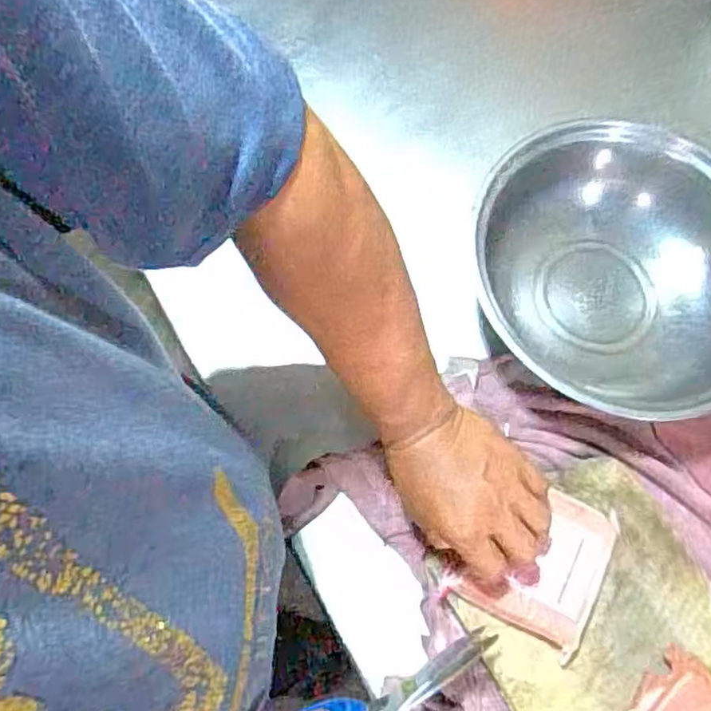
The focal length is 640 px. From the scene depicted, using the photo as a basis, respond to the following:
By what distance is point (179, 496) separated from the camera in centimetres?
28.1

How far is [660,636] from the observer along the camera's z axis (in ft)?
1.633

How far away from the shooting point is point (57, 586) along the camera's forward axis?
217 millimetres

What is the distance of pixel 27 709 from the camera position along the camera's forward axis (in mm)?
213

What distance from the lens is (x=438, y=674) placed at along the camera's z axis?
446 millimetres

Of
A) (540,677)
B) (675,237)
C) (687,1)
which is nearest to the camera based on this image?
(540,677)

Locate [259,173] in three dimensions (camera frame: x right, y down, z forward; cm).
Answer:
(-4.1, -8.0, 28.0)

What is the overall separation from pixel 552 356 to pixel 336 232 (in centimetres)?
33.6

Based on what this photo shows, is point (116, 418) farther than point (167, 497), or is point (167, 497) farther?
point (167, 497)

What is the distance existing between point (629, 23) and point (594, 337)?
1.532ft

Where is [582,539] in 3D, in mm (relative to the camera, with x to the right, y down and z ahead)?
(178, 143, 494)

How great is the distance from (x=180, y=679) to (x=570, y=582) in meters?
0.312

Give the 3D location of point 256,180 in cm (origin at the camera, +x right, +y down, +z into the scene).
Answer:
(-4.3, -7.7, 28.1)

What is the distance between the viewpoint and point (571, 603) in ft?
1.576

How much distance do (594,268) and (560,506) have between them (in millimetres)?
251

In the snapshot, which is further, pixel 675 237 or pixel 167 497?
pixel 675 237

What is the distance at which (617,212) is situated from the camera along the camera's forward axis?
0.605m

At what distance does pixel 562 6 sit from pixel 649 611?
73.7 cm

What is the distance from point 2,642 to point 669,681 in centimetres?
44.8

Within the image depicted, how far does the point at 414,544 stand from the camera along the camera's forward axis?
53.3cm

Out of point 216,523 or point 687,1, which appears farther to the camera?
point 687,1

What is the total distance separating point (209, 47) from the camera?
248 mm

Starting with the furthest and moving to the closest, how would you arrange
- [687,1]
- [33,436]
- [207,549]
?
1. [687,1]
2. [207,549]
3. [33,436]
